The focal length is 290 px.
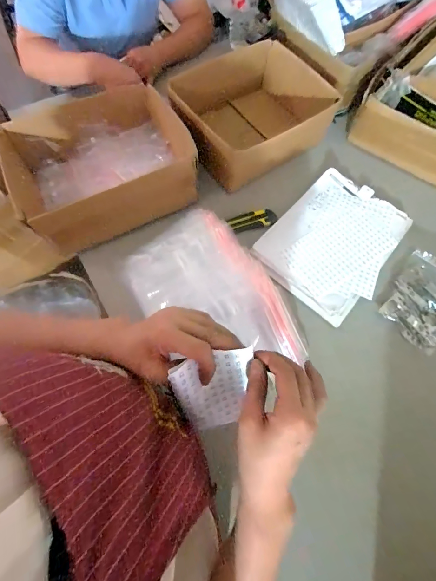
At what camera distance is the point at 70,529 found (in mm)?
199

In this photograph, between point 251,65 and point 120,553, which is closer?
point 120,553

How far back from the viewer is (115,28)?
0.803 metres

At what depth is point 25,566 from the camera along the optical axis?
172mm

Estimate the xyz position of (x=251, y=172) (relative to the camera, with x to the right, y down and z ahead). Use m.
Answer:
(0.074, -0.261, 0.622)

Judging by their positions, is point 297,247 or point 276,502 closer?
point 276,502

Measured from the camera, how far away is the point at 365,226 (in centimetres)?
63.8

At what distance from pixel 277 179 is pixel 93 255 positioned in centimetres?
45.8

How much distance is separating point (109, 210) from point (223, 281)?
0.827 ft

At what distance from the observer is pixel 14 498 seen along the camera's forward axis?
0.600ft

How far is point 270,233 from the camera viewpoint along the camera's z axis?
62.0 cm

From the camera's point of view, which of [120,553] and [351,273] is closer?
[120,553]

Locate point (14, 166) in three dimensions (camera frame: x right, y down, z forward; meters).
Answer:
(-0.473, -0.293, 0.671)

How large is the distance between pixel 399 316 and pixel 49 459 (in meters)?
0.596

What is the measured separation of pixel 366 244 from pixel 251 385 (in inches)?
18.00

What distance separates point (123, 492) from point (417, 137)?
0.823 meters

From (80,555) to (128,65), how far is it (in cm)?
93.4

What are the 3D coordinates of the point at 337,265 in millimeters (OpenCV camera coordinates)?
(247, -56, 604)

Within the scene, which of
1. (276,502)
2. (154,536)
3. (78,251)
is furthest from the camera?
(78,251)

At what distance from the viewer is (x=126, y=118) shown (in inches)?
25.57

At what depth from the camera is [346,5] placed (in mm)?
613

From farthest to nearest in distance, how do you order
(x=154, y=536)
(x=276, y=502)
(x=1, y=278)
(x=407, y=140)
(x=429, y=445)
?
(x=1, y=278) > (x=407, y=140) > (x=429, y=445) > (x=276, y=502) > (x=154, y=536)

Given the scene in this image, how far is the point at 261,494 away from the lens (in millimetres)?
278
